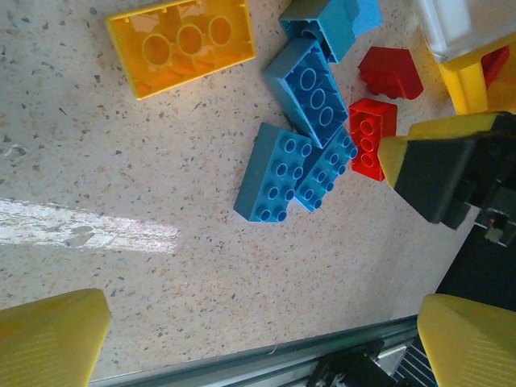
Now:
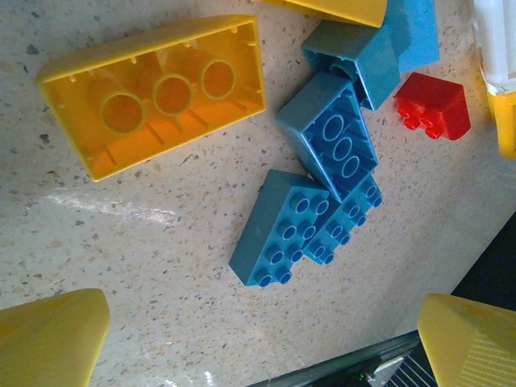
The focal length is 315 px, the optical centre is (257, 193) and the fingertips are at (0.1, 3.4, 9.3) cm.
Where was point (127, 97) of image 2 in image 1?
[160, 38]
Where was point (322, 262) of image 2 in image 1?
[312, 208]
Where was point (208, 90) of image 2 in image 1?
[213, 38]
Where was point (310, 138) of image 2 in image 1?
[291, 86]
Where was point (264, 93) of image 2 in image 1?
[253, 43]
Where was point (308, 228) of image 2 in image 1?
[297, 168]
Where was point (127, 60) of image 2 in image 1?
[160, 10]
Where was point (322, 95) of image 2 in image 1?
[296, 52]
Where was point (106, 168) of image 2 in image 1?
[145, 90]
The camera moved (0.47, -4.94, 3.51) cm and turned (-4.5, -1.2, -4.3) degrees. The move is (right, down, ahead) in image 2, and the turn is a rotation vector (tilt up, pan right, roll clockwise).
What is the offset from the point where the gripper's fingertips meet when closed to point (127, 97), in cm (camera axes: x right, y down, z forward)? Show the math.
Same point in image 1: (160, 38)
Lens distortion: small
Without the rotation = (160, 38) rotated by (4.5, 1.2, 4.3) degrees = (176, 0)
Disparity in y = 0 - 97 = -97 px
Pixels from centre = 0 - 193 = -193 px
Depth = (focal length * move down - pixels from centre * move ahead) / disparity = (315 * (-4.94) - (-193) * 3.51) / (-97) = (-1556.1 - (-677.43)) / (-97) = -878.67 / (-97) = 9.1 cm
Right of the camera = (x - centre x) * depth / focal length = (127 - 257) * 9.1 / 315 = -3.8 cm
Down from the camera = (y - centre y) * depth / focal length = (97 - 193) * 9.1 / 315 = -2.8 cm
From the fingertips = (right, down, depth) - fingertips = (-3.8, -2.8, 9.1) - (0.1, 3.4, 9.3) = (-3.9, -6.2, -0.2) cm
Between the fingers? no
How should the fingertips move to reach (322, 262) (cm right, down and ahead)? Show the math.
Same point in image 1: (312, 208)
Lens distortion: small
Without the rotation = (312, 208) rotated by (4.5, 1.2, 4.3) degrees = (318, 188)
Disparity in y = 188 - 262 = -74 px
Pixels from centre = 188 - 193 = -5 px
Depth = (focal length * move down - pixels from centre * move ahead) / disparity = (315 * (-4.94) - (-5) * 3.51) / (-74) = (-1556.1 - (-17.55)) / (-74) = -1538.55 / (-74) = 20.8 cm
Right of the camera = (x - centre x) * depth / focal length = (322 - 257) * 20.8 / 315 = 4.3 cm
Down from the camera = (y - centre y) * depth / focal length = (262 - 193) * 20.8 / 315 = 4.6 cm
From the fingertips = (right, down, depth) - fingertips = (4.3, 4.6, 20.8) - (0.1, 3.4, 9.3) = (4.2, 1.2, 11.5) cm
Between the fingers? no
